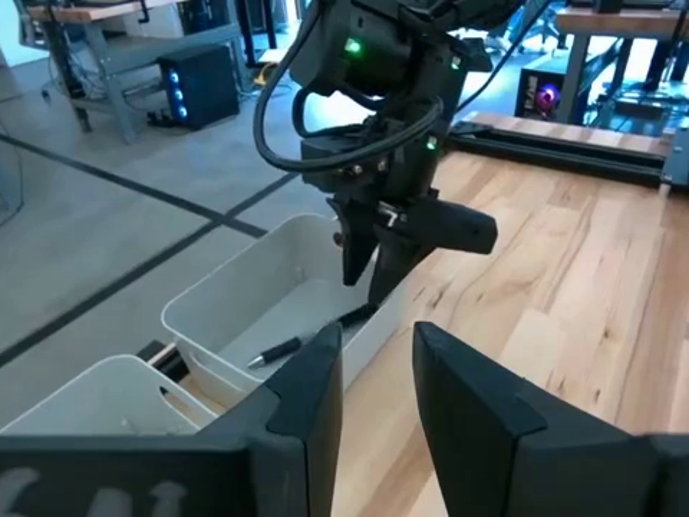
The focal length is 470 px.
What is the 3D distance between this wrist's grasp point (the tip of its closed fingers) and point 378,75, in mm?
259

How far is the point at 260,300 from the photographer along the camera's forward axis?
1.542 feet

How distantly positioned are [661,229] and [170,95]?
339.0 cm

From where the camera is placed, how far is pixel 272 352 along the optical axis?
0.432m

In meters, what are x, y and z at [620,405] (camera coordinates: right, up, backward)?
(0.220, -0.117, -0.373)

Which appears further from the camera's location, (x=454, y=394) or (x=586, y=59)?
(x=586, y=59)

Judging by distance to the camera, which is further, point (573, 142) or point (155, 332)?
point (155, 332)

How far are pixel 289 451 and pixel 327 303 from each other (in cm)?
43.8

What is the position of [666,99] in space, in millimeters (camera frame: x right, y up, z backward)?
(1804, 889, -2640)

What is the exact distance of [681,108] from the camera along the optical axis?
2533 millimetres

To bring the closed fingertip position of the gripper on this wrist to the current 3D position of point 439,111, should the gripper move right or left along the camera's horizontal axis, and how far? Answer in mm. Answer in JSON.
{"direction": "right", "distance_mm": 59}

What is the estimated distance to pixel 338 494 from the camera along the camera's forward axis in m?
0.325

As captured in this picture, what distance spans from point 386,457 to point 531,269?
11.09 inches

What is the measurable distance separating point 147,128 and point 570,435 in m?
3.899

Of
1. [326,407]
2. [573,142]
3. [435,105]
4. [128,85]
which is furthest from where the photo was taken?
[128,85]

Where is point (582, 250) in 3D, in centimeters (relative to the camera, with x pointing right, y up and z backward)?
(27.3, 0.9, -54.1)

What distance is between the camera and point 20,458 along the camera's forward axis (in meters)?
0.035

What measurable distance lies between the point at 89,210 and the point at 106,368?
8.208 ft

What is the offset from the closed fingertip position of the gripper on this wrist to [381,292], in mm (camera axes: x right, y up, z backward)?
(23, -8, -280)

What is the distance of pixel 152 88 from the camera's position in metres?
3.402

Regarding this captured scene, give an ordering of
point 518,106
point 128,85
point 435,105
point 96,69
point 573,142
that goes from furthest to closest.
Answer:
point 128,85 → point 96,69 → point 518,106 → point 573,142 → point 435,105

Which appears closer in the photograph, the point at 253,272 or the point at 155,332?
the point at 253,272

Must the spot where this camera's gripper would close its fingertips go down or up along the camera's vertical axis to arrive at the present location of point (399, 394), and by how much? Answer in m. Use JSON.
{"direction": "down", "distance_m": 0.094}

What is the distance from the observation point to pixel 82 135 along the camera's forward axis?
136.12 inches

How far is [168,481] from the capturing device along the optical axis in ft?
0.117

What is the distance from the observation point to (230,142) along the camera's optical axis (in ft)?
10.418

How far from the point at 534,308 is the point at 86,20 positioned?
3284 millimetres
